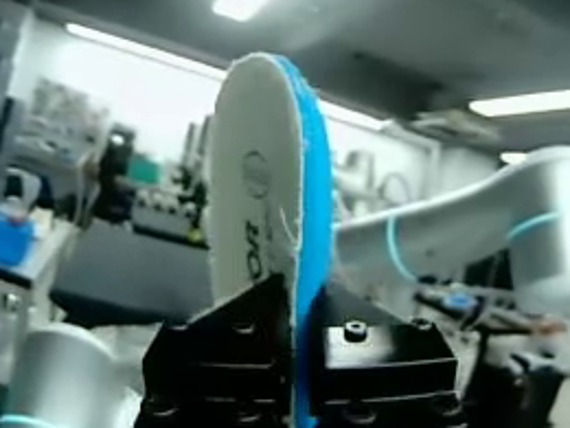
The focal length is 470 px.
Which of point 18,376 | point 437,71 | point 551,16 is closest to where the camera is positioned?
point 18,376

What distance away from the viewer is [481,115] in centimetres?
473.9

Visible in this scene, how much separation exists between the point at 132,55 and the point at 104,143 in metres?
1.037

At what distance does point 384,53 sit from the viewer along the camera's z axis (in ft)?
14.701

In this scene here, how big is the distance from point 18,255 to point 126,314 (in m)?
0.431

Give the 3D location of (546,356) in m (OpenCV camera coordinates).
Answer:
(1.270, 0.776, 1.980)

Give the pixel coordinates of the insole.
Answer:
(275,214)

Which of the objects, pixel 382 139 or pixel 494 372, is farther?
pixel 382 139

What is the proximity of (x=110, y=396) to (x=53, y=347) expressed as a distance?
6.7 cm

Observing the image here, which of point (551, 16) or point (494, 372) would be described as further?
point (551, 16)

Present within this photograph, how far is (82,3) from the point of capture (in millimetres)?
4189

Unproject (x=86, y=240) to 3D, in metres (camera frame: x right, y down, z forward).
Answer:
(-0.891, 0.150, 1.972)

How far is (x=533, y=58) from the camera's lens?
3.581m

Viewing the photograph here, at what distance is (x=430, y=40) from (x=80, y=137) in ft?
12.302

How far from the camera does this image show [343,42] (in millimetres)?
4509

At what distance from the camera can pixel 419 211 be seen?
0.561 metres

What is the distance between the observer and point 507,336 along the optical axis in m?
2.175

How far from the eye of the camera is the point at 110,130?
182.11 inches
